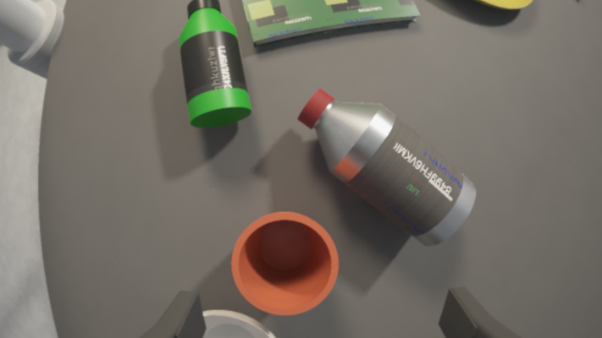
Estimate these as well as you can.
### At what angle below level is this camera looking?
approx. 85 degrees

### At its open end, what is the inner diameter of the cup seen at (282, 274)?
approx. 6 cm

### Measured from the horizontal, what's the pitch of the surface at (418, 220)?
approx. 48 degrees

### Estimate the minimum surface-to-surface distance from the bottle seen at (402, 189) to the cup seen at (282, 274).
approx. 4 cm

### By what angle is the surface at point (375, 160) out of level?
approx. 23 degrees

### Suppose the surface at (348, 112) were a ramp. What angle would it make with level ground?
approx. 39 degrees

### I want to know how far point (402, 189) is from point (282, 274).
approx. 12 cm

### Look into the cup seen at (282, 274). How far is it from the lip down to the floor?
approx. 7 cm

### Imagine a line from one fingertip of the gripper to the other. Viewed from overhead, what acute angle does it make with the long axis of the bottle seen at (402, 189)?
approx. 36 degrees

